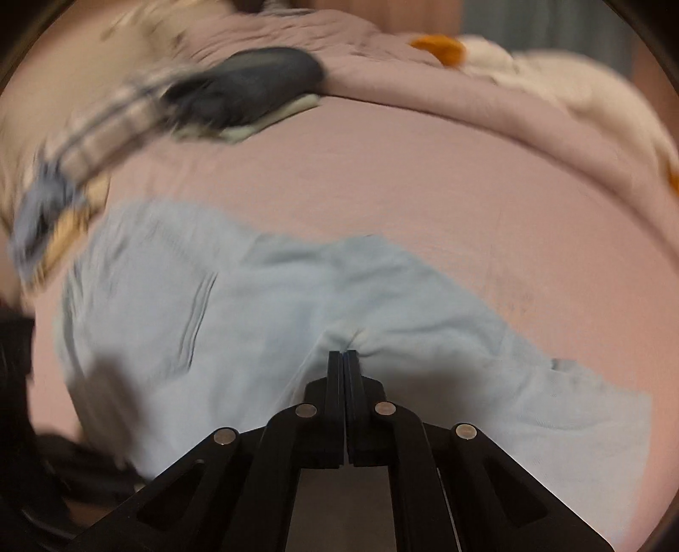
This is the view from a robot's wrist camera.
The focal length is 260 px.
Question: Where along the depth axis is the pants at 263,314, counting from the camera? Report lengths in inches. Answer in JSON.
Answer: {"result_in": 5.9}

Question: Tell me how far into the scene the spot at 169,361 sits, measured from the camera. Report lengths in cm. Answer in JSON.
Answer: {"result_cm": 13.6}

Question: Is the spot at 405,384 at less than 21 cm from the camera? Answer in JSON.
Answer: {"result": true}

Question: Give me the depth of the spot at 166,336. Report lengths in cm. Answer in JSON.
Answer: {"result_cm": 14.7}

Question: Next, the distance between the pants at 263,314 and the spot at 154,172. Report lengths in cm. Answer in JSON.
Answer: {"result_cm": 36.2}

